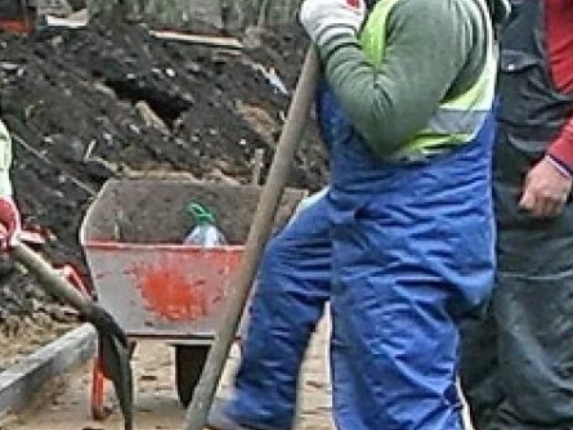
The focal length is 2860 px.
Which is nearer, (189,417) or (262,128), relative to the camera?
(189,417)

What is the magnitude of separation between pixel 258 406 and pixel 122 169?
8.41m

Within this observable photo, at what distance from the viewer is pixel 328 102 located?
24.3 feet

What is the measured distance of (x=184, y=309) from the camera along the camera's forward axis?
10.5 metres

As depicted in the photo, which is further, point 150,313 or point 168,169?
point 168,169

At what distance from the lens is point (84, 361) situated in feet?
39.1

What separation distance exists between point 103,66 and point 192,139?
830 mm

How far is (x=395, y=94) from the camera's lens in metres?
6.92

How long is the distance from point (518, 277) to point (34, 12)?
13.2 m

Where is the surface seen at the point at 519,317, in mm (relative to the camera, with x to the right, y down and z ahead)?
(629, 277, 7785)

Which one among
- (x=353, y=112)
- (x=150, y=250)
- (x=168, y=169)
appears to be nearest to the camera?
(x=353, y=112)

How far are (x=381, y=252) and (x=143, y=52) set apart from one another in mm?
12398

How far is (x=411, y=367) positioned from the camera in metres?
7.03

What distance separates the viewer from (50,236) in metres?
13.7

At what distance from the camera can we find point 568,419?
7.83 meters

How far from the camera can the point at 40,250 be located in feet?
42.3

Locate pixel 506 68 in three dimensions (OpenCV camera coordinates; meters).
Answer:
(0.60, -0.40, 7.84)

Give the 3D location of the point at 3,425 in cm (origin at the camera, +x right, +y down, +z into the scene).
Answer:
(-105, 78, 1056)

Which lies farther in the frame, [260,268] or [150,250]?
[150,250]

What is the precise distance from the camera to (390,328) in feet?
23.0

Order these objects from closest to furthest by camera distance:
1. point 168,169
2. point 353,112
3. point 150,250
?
1. point 353,112
2. point 150,250
3. point 168,169

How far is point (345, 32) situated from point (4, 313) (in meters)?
5.38

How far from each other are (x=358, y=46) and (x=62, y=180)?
809 centimetres
